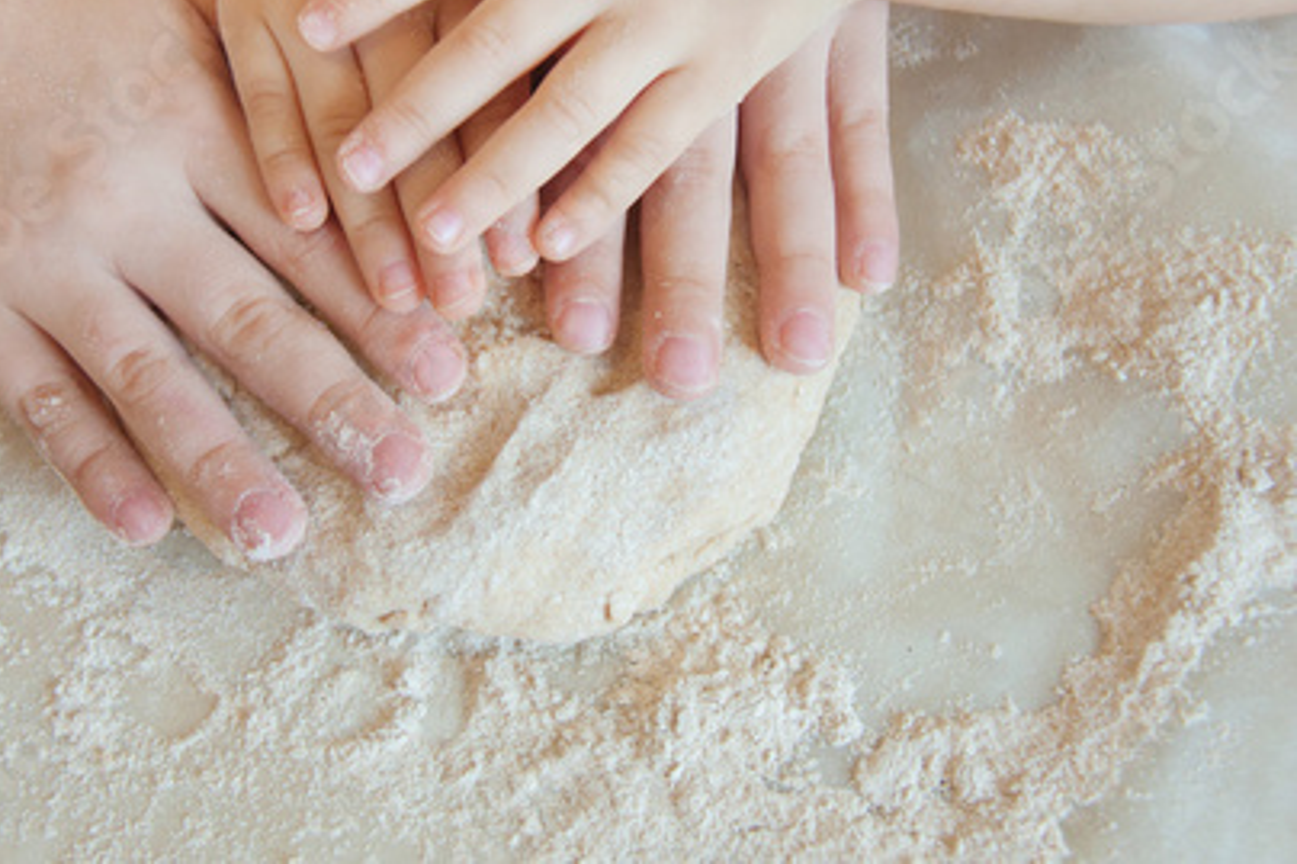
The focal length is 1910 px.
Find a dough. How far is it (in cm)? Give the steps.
Pixel: (550, 483)
Endpoints: (216, 554), (826, 393)
Size in pixels = √((826 - 216)² + (554 - 393)²) = 631 px
Actual size ≈ 14.0 cm
Depth = focal length · actual size / size in pixels = 1910 · 14.0 / 631 = 42.4 cm
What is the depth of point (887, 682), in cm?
43.0
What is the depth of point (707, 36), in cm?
42.6
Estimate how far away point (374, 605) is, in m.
0.42
